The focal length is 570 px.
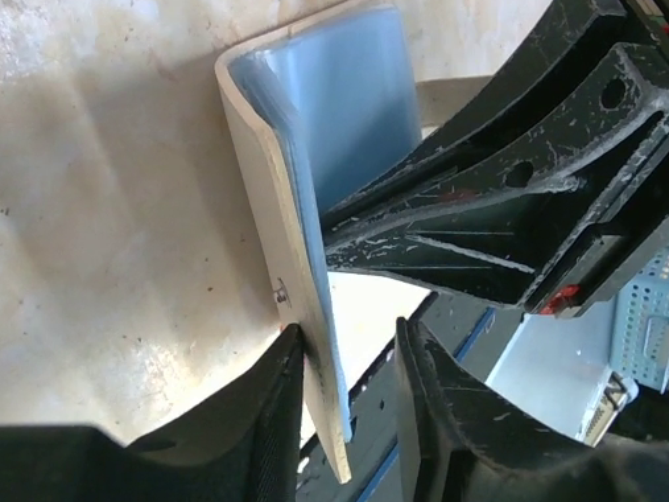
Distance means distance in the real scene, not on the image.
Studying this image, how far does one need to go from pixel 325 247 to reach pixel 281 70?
0.193 ft

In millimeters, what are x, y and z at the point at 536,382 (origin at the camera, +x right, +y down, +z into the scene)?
(195, 127, 540)

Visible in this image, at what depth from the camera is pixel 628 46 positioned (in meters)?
0.141

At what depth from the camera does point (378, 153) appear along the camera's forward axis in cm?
21.9

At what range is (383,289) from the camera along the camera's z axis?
27.3 centimetres

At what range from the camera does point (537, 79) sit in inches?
6.50

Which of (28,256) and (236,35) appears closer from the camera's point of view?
(28,256)

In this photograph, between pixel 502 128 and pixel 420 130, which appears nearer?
pixel 502 128

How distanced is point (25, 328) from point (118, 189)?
0.132 feet

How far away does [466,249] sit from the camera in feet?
0.628

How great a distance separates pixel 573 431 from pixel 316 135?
2.351 ft

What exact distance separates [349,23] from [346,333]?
0.129 metres

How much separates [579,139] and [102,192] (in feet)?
0.409

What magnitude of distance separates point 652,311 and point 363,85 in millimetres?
727

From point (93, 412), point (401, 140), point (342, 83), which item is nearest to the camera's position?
point (93, 412)

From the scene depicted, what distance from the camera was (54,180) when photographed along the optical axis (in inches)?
5.37

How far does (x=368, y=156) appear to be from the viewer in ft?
0.709

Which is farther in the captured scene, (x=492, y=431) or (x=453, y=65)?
(x=453, y=65)

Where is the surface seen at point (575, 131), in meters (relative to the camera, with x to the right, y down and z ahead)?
(0.065, -0.032, 0.150)

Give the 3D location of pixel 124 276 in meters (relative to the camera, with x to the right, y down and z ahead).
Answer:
(-0.057, 0.007, 0.158)

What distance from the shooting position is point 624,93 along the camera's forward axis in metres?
0.143

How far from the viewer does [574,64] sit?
0.533ft

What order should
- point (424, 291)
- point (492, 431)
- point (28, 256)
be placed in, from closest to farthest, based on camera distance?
point (492, 431) < point (28, 256) < point (424, 291)
